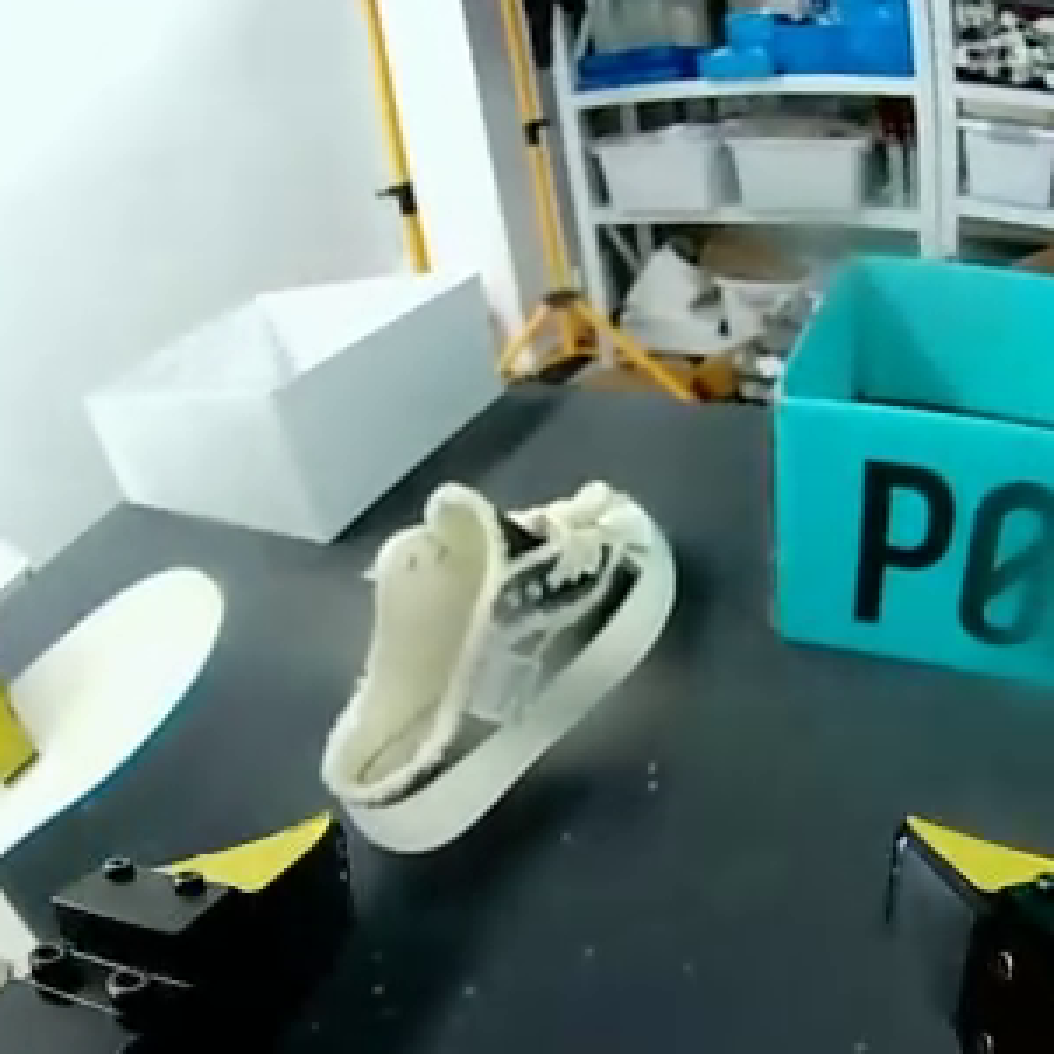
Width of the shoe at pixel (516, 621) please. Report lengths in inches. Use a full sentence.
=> The width of the shoe at pixel (516, 621) is 5.4 inches.
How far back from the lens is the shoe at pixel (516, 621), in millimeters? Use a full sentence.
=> Measured from the camera, the shoe at pixel (516, 621) is 355 millimeters away.
